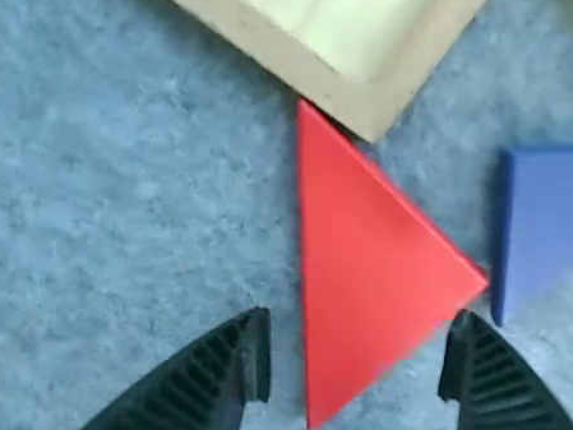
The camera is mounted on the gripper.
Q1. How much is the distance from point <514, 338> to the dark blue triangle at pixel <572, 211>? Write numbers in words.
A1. Four centimetres.

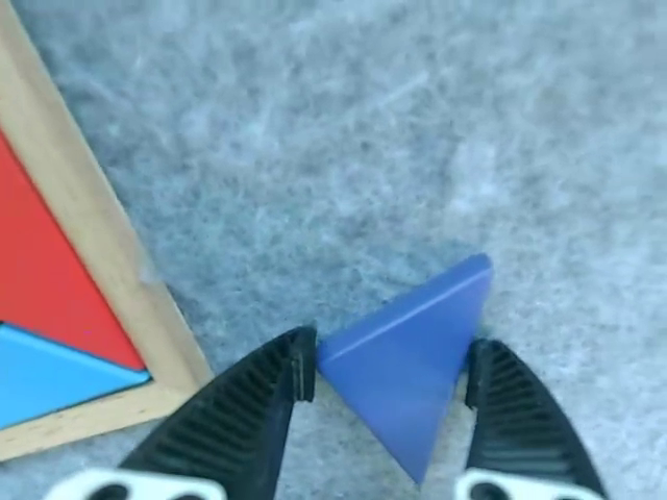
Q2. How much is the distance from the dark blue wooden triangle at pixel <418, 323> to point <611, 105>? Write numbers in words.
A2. Six centimetres.

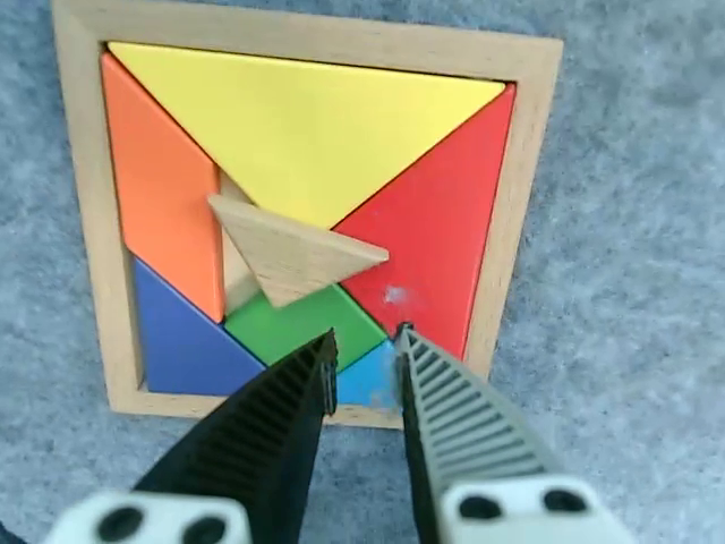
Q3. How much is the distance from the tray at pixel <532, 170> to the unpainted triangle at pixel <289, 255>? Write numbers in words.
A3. Seven centimetres.

